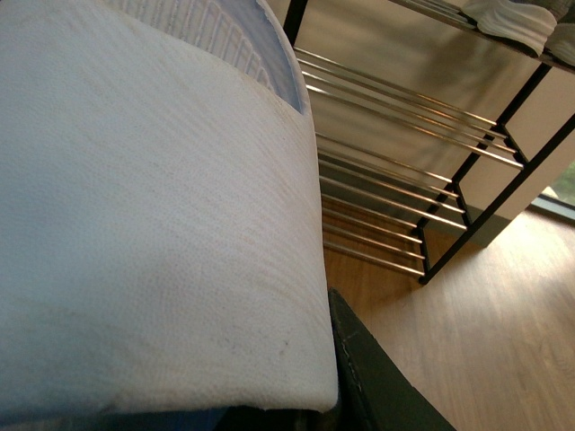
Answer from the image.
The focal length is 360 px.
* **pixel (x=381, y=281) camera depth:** 79.3 centimeters
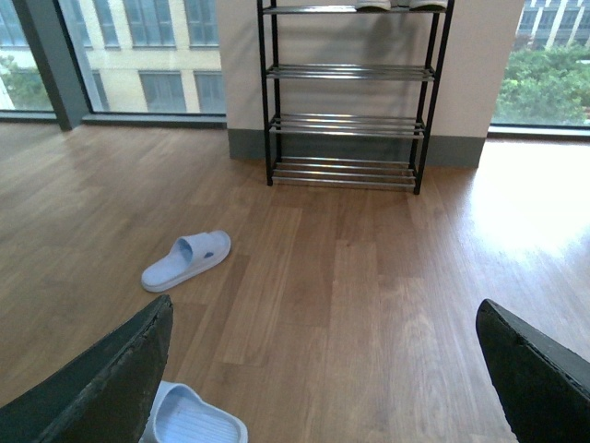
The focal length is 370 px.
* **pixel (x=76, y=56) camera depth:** 176.0 centimeters
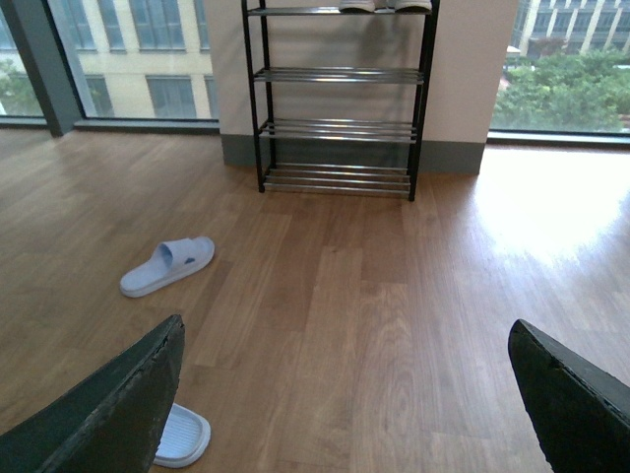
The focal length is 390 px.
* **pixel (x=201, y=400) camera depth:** 66.1 centimeters
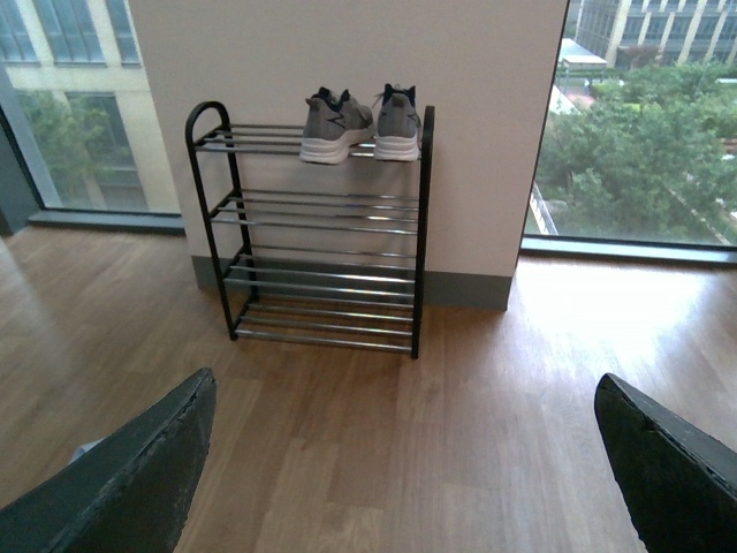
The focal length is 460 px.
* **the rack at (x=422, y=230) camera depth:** 99.8 centimeters
